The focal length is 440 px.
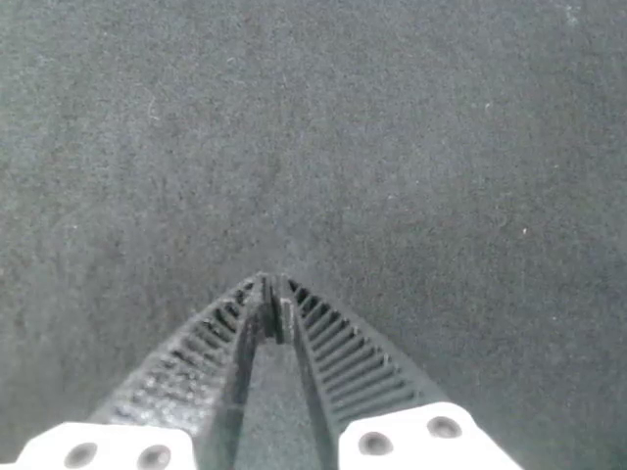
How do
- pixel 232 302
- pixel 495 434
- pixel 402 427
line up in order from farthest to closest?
pixel 495 434
pixel 232 302
pixel 402 427

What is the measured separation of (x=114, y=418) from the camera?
81 millimetres

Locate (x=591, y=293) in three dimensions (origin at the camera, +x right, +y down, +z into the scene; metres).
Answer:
(0.101, 0.023, 0.159)

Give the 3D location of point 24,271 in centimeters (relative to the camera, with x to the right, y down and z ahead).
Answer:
(-10.5, 1.6, 16.5)

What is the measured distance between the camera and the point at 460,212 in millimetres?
165

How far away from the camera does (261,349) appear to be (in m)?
0.157

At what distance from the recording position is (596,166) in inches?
6.52

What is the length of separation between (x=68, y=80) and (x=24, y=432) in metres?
0.132

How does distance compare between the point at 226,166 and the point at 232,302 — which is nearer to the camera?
the point at 232,302

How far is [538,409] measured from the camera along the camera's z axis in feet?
0.505

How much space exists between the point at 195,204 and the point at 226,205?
1.2cm

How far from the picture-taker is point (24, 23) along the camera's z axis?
0.182 metres

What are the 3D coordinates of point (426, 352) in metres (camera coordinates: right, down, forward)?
(0.042, 0.044, 0.157)

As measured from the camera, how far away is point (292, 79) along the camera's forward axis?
0.175 m

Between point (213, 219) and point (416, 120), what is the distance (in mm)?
86

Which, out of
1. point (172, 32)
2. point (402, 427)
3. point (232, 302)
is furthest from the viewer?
point (172, 32)

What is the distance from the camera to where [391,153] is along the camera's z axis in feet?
0.555

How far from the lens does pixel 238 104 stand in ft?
0.571

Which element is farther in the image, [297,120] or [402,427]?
[297,120]

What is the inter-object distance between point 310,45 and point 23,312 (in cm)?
14.8

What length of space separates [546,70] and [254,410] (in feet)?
0.547

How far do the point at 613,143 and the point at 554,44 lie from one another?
44 millimetres
